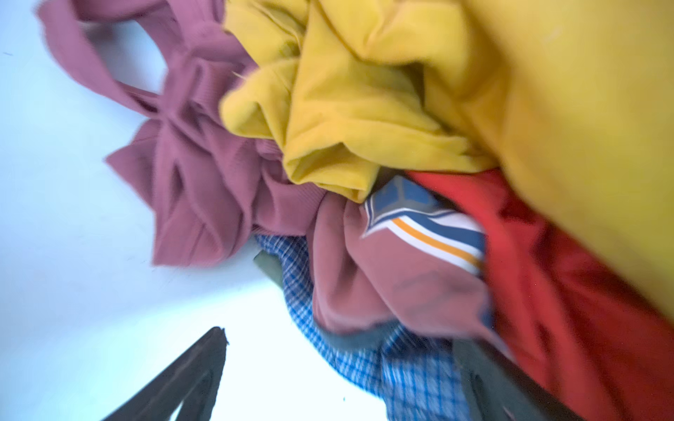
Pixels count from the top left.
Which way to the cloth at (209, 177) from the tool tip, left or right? left
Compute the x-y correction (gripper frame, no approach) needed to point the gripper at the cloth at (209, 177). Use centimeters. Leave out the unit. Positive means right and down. [-7.3, -4.1]
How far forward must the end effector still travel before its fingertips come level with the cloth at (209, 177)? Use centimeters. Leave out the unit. 6.8
